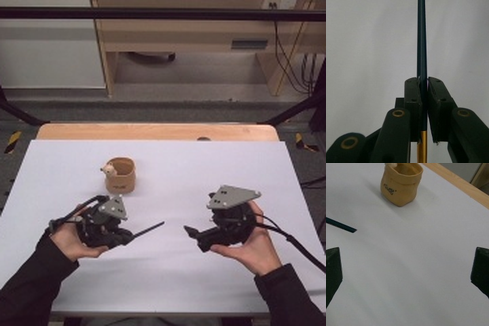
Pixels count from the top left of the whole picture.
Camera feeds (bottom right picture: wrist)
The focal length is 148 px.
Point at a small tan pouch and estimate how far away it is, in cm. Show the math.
Pixel: (400, 183)
Opposite edges: (381, 178), (417, 187)
Span in the image = √((417 - 381)² + (187 - 178)²) = 37 px
Actual span ≈ 7.8 cm
Depth = focal length · actual span / span in the image = 148 · 7.8 / 37 = 31.2 cm
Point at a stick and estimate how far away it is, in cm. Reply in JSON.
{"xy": [333, 223], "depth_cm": 17.2}
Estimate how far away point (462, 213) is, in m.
0.347
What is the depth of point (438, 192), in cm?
38.4
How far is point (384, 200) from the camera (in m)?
0.340
